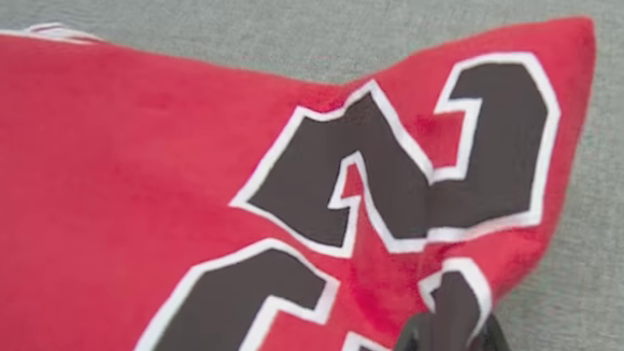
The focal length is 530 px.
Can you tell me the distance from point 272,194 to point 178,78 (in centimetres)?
6.2

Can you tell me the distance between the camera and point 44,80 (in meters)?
0.19

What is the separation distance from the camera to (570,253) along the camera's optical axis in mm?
137

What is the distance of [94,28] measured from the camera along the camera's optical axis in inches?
9.78

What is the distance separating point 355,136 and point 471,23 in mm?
97

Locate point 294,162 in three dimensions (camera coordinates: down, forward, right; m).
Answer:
(-0.003, 0.156, -0.005)

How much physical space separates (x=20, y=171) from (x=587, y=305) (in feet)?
0.53

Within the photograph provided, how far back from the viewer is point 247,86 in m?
0.19

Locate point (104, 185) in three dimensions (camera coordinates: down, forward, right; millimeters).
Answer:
(4, 163, -55)

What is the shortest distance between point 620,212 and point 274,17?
0.15 metres

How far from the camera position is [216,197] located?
0.15 metres

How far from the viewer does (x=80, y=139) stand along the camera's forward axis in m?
0.18

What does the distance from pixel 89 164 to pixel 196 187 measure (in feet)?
0.11

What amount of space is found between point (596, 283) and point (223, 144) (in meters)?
0.11

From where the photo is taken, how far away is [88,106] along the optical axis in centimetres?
18.5

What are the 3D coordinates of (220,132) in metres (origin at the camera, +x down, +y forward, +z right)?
(-0.012, 0.173, -0.026)

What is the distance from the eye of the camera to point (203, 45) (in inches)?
8.90

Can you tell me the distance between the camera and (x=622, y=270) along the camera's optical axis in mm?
130
